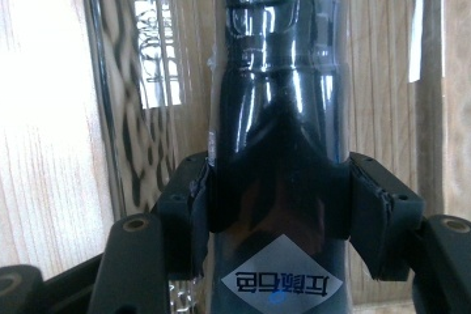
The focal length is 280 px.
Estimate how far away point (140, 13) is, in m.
0.142
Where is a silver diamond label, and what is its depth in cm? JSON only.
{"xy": [280, 281], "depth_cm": 8.4}
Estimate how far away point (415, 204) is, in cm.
7.0
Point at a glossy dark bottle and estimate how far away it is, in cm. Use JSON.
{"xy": [278, 149], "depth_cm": 8.1}
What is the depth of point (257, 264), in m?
0.085
